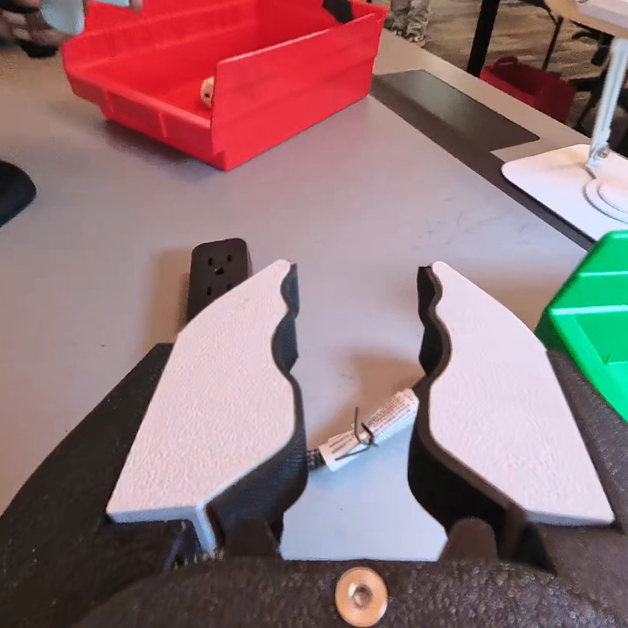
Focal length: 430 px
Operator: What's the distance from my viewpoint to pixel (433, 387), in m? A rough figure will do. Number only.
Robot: 0.08
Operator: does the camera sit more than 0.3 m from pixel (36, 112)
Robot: Yes.
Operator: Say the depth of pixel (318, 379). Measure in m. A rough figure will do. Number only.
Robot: 0.27
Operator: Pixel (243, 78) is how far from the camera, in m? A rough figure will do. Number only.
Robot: 0.37
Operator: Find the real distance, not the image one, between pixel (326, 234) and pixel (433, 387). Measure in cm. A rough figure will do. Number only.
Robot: 30
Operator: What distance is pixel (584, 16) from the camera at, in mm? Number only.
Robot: 328
